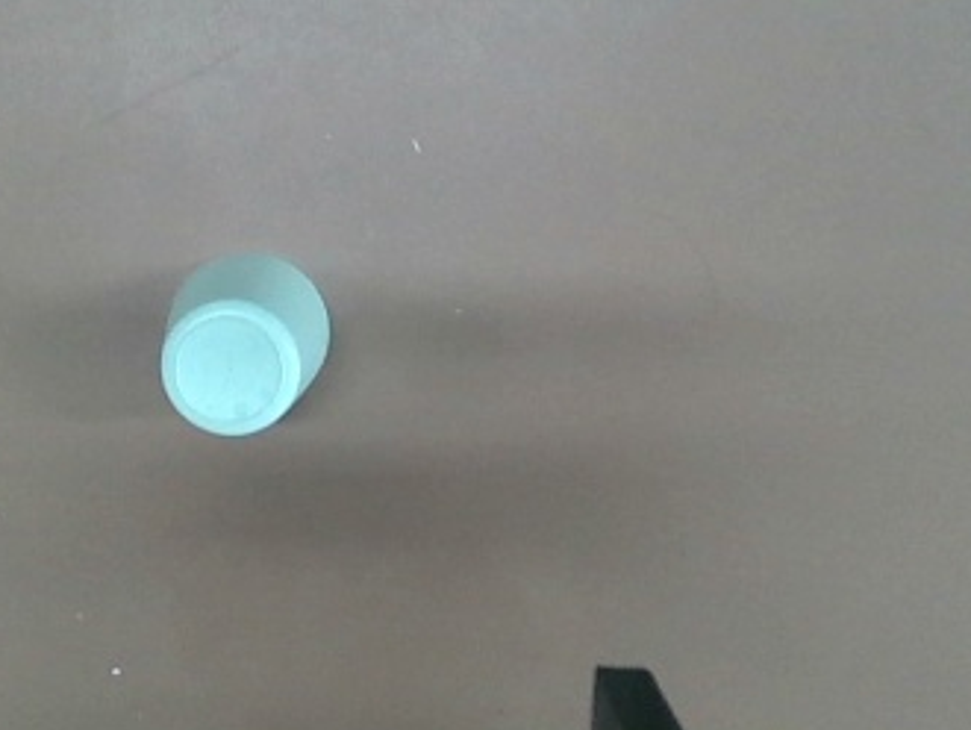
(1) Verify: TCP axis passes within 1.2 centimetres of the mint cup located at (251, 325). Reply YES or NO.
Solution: NO
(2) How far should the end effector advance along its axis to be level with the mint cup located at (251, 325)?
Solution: 28.8 centimetres
